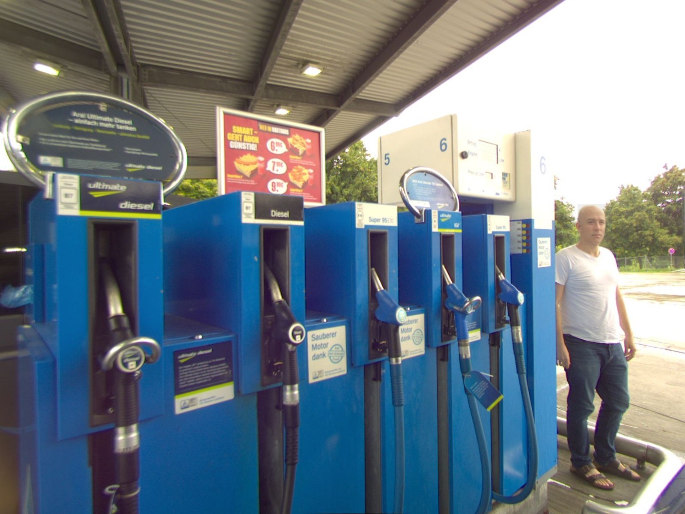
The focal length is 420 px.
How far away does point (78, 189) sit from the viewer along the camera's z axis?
214 cm

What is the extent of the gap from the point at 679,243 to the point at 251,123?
59.3 m

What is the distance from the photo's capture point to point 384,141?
7.48ft

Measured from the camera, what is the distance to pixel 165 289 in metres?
2.28

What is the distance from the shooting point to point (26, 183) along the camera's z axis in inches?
78.8

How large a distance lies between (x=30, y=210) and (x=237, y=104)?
1.22m

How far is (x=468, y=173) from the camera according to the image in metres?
1.76

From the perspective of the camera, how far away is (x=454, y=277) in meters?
27.0

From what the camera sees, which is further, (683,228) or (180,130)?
(683,228)

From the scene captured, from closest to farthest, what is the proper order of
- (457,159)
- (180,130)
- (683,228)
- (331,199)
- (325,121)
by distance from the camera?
(180,130) < (325,121) < (331,199) < (457,159) < (683,228)

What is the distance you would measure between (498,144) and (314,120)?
3.44ft

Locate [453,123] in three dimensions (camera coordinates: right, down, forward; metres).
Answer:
(0.49, -0.56, 1.84)

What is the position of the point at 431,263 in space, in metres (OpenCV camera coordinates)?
(0.47, 0.03, 2.21)

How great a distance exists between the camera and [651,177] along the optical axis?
176 ft

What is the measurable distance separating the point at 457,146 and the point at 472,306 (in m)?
10.6

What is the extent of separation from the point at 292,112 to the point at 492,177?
34.6 inches

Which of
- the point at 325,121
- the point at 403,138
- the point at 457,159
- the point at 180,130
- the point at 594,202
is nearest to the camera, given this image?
the point at 180,130

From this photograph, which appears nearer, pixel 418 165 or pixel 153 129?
pixel 153 129

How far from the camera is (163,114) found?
107 cm

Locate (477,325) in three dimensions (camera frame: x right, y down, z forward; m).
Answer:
(2.86, 1.39, 8.88)

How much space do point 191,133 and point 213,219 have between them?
26.1 m

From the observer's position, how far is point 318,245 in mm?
1568

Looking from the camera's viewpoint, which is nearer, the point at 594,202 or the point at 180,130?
the point at 180,130
